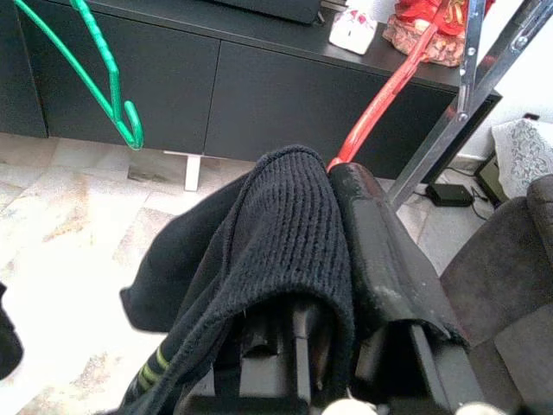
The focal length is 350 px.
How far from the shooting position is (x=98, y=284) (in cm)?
86.9

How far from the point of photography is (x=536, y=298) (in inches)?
27.62

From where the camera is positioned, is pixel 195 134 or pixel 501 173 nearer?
pixel 195 134

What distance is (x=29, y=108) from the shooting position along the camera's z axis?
31.25 inches

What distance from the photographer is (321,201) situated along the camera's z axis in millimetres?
68

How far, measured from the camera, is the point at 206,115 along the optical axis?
0.873 meters

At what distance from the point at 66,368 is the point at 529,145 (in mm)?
1748

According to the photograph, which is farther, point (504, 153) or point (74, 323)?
point (504, 153)

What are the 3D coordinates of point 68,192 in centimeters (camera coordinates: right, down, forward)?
(-61.1, -3.2, 102.8)

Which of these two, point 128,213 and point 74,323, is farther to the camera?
point 128,213

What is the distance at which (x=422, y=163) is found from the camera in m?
0.474

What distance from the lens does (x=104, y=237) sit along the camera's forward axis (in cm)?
95.8

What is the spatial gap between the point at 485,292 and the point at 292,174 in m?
0.909

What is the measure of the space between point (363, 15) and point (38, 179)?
1.011m

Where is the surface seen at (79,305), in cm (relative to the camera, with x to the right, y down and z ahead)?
(-46.5, 24.0, 82.3)

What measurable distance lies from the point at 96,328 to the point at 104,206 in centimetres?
37.2

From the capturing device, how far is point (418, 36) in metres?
0.961
